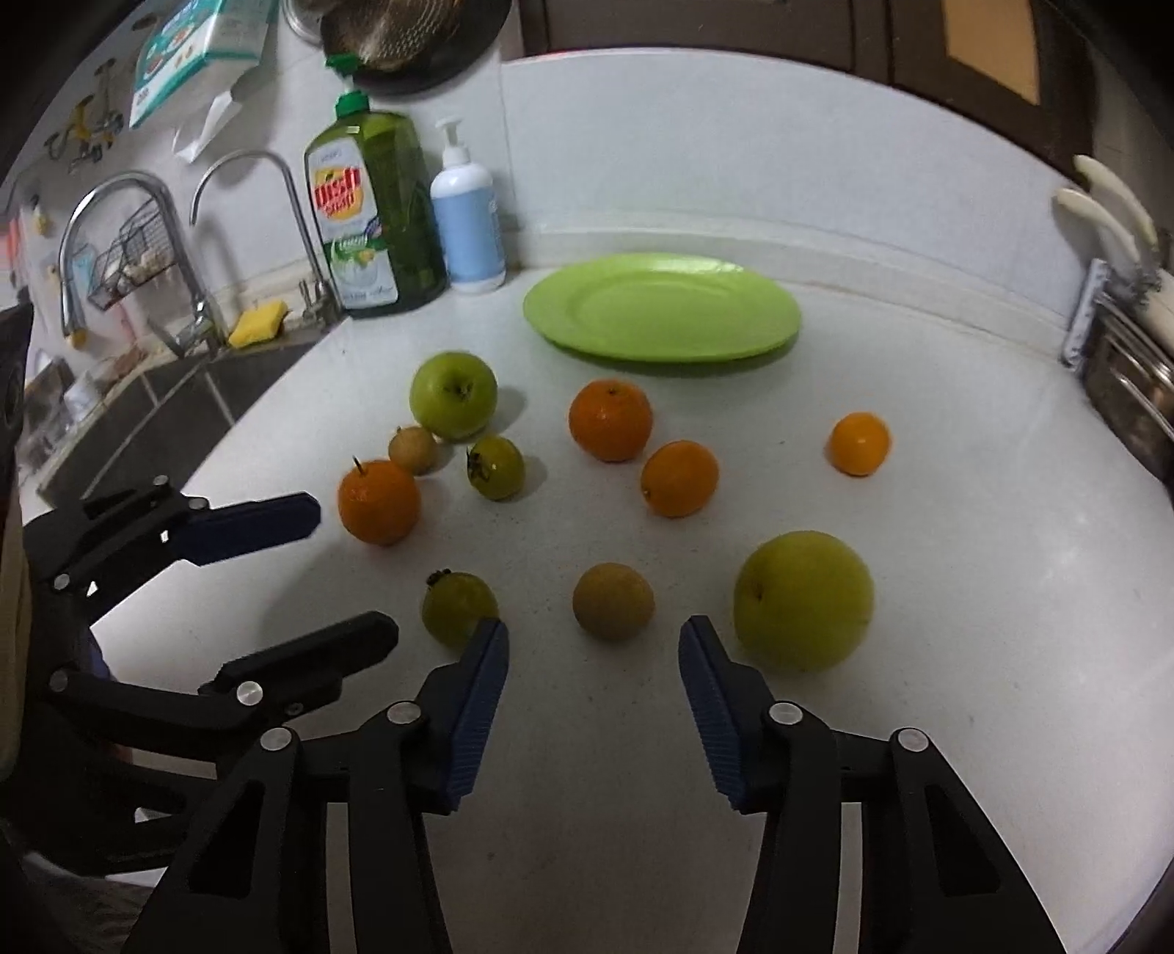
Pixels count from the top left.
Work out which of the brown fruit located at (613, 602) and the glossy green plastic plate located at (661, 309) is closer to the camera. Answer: The brown fruit
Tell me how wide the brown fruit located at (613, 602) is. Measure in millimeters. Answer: About 29 mm
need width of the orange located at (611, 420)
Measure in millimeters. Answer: About 41 mm
